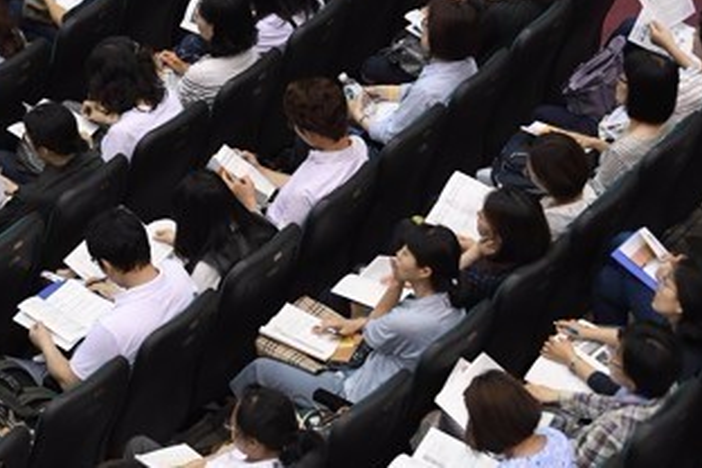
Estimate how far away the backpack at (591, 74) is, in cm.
1751.6
